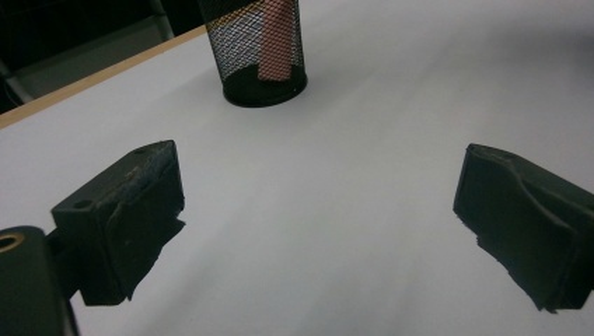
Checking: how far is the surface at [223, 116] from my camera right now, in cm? The camera is 27.0 cm from the surface at [223, 116].
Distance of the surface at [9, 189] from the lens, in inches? That's 8.9 in.
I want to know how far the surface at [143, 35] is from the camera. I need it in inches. I'd say 64.8 in.
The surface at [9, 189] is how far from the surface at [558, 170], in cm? I'd say 37.4 cm.
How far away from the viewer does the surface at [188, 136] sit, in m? I'd estimate 0.252 m.
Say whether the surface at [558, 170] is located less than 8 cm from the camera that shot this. no
